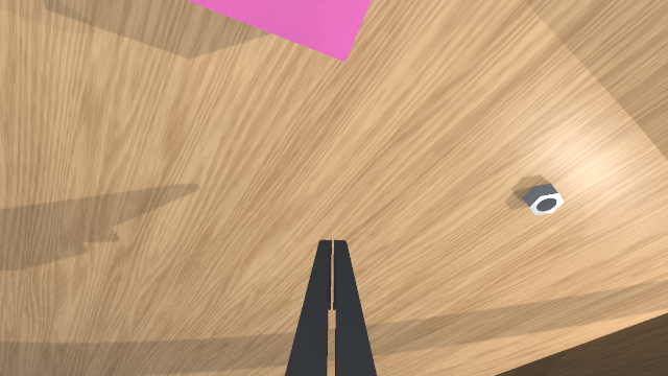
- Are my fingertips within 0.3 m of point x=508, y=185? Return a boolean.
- True
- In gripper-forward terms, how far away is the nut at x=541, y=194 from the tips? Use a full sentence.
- The forward distance from the fingertips along the approach axis to the nut at x=541, y=194 is 0.067 m.
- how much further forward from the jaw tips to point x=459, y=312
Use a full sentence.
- Moving straight along its axis, the tool tip reaches the level of point x=459, y=312 after 0.078 m.
